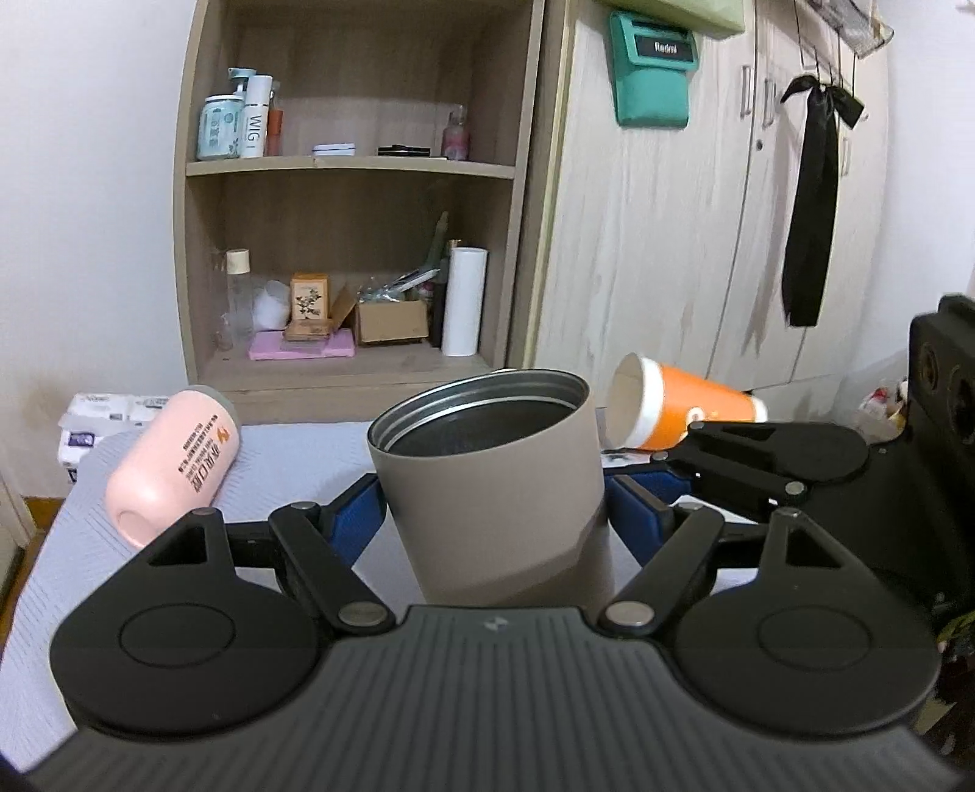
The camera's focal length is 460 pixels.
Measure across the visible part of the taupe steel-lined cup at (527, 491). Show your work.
Physical size ≈ 6.2 cm
Endpoints: (390, 506), (603, 484)
Size in the image = sqrt((603 - 390)^2 + (506 - 484)^2) = 214 px
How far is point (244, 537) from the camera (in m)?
0.084
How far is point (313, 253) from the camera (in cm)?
80.1
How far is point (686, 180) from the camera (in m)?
0.621
